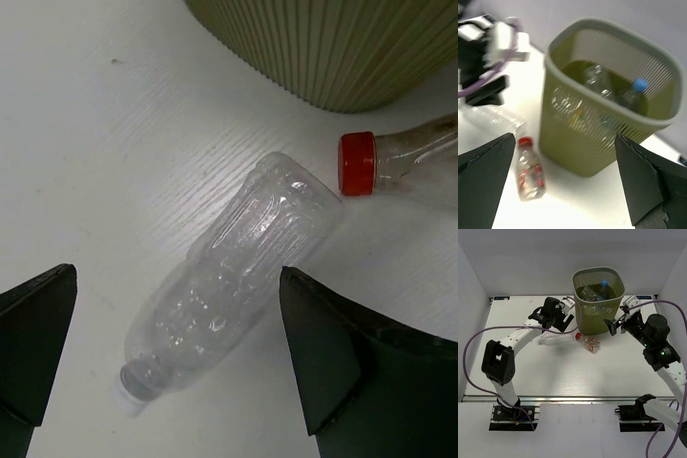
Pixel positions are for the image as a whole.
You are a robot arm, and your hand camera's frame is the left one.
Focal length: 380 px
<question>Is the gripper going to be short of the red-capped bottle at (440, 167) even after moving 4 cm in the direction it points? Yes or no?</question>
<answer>Yes.</answer>
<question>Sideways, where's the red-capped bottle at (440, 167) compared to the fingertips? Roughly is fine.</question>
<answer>Right by 6 in.</answer>
